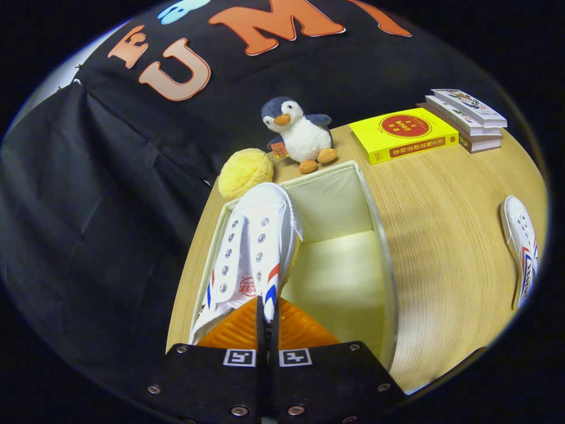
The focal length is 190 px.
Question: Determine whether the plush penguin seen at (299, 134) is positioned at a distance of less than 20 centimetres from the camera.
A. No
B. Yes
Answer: A

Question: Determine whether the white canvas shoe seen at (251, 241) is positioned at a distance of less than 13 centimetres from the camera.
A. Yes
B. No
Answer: B

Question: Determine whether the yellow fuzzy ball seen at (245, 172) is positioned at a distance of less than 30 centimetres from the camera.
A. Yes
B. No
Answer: B

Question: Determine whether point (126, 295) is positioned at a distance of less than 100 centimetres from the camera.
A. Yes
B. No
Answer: A

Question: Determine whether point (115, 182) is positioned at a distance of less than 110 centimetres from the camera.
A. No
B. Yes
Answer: B

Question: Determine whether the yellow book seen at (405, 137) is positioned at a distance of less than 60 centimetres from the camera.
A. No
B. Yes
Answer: B

